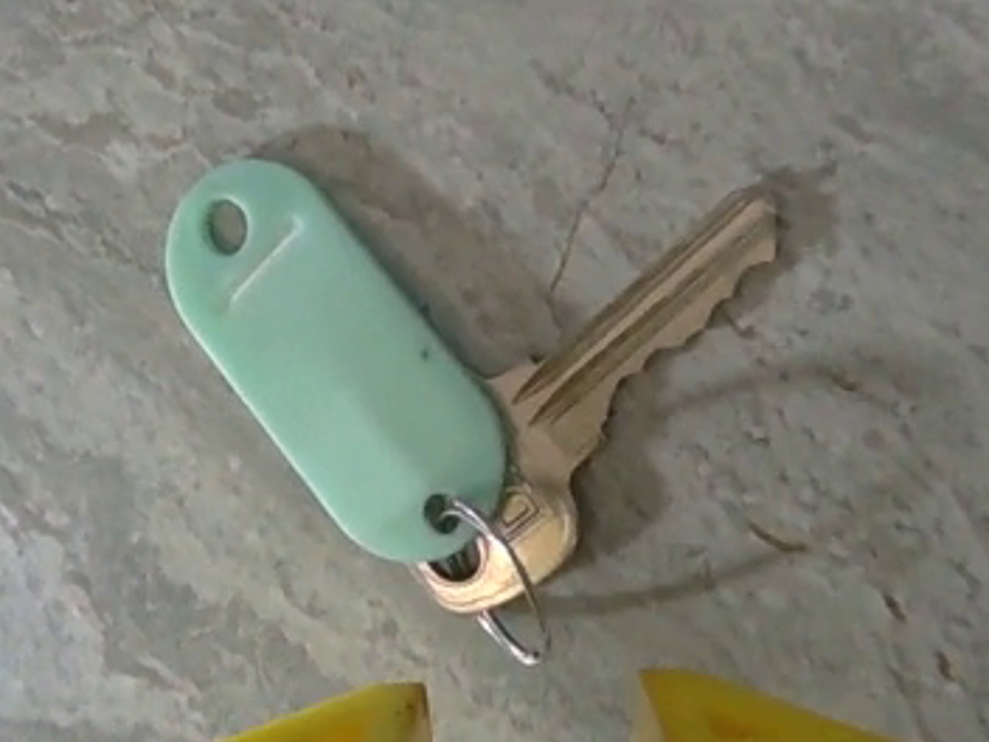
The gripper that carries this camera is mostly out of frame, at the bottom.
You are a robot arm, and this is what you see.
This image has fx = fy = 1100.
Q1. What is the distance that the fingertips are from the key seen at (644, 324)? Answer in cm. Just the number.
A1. 3.9

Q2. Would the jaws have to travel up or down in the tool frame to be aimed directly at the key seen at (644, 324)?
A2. up

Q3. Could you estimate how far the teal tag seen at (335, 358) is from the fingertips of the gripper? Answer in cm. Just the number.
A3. 4.3

